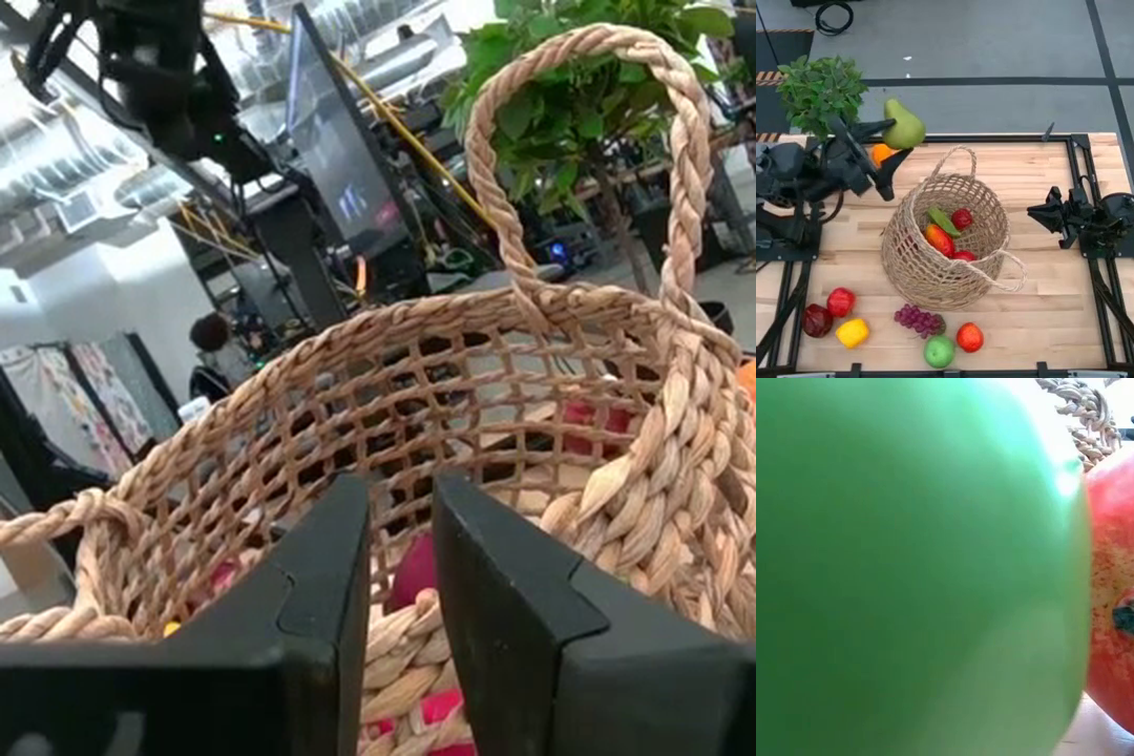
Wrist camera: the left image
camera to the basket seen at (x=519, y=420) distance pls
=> Approximately 0.39 meters
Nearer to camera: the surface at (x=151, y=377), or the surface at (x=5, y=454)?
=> The surface at (x=5, y=454)
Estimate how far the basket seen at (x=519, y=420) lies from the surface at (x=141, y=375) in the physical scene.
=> Approximately 5.09 meters
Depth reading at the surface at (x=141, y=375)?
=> Approximately 5.10 meters
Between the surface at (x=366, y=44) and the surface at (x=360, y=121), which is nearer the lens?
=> The surface at (x=360, y=121)
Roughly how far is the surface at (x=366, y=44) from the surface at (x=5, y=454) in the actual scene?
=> Approximately 4.86 meters
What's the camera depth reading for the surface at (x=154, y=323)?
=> Approximately 5.12 meters
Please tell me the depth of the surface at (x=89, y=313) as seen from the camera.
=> Approximately 5.01 meters
